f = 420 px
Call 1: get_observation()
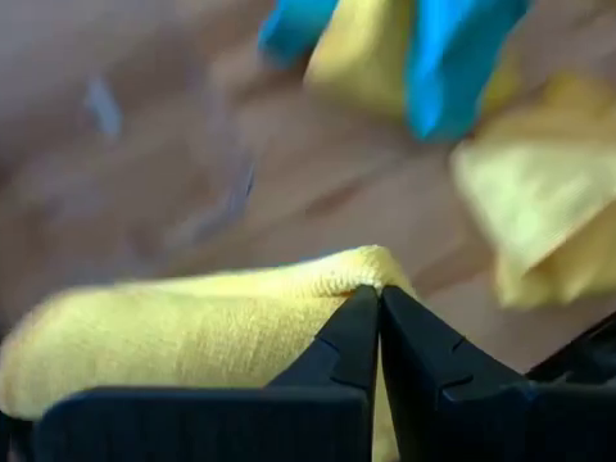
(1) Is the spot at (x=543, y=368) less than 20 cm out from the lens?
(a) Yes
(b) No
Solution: b
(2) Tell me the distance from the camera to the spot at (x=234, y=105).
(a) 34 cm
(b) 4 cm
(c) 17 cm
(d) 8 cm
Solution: a
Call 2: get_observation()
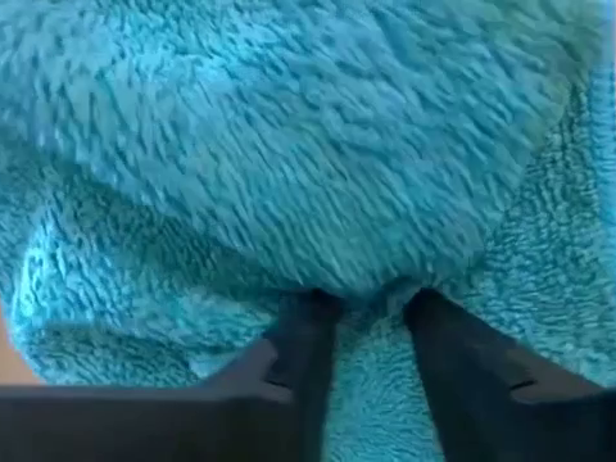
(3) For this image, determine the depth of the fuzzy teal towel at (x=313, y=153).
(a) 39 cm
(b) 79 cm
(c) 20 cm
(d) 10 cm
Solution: d
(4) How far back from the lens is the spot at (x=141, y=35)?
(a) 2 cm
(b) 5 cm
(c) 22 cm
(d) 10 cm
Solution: d
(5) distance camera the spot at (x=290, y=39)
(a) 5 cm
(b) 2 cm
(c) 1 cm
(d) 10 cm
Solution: d
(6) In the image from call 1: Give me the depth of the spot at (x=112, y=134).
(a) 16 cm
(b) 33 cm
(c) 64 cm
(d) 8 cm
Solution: b
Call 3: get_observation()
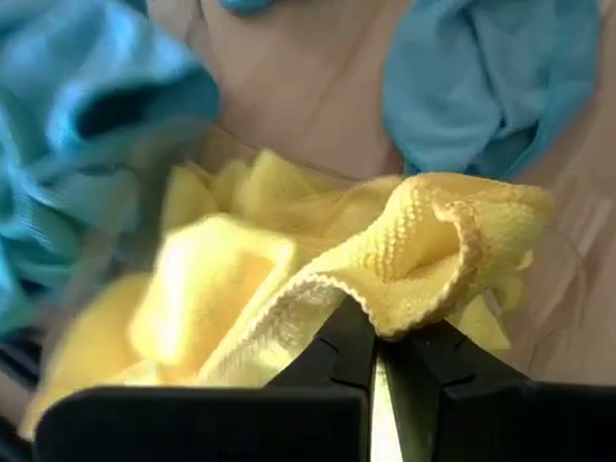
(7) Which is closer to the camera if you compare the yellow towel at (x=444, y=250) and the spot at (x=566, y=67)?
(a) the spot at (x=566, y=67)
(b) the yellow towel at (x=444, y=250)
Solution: b
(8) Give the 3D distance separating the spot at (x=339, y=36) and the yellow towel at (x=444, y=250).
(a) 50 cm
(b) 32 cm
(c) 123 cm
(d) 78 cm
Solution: b
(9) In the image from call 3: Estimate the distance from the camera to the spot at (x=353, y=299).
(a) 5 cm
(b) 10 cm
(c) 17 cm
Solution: b
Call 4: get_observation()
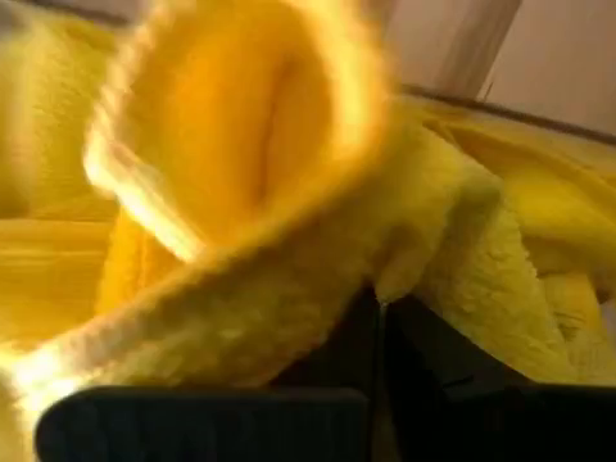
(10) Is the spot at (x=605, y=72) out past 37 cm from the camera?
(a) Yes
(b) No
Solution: b
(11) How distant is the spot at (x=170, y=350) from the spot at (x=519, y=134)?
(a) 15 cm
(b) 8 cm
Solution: a
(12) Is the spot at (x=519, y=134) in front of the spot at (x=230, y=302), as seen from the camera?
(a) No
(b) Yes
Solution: a
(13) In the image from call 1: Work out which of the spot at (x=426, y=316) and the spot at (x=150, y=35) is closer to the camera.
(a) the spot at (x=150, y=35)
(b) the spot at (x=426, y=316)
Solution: b
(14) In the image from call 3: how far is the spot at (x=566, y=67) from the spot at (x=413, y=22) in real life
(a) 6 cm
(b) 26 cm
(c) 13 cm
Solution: c
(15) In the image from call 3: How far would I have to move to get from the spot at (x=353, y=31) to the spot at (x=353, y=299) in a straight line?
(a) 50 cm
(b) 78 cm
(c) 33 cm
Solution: c
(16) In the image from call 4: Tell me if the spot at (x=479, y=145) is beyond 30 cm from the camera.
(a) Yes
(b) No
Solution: b
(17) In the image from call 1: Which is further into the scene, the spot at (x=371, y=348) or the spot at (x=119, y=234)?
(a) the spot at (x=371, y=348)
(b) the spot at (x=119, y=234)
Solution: b
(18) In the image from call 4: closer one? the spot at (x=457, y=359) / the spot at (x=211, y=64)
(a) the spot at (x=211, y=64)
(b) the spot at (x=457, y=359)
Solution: b
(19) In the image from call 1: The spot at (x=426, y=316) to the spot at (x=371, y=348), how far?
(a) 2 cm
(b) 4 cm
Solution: a
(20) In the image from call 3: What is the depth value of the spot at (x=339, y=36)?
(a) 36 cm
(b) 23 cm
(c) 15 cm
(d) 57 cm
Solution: a
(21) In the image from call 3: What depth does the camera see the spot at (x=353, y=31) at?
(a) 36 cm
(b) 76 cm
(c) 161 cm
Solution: a
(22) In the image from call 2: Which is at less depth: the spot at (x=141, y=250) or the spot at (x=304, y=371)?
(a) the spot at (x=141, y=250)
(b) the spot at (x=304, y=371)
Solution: b
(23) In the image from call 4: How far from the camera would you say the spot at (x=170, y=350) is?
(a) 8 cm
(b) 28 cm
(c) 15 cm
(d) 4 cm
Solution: a
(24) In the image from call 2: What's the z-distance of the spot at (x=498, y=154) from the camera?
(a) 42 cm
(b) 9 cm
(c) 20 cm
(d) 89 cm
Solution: b
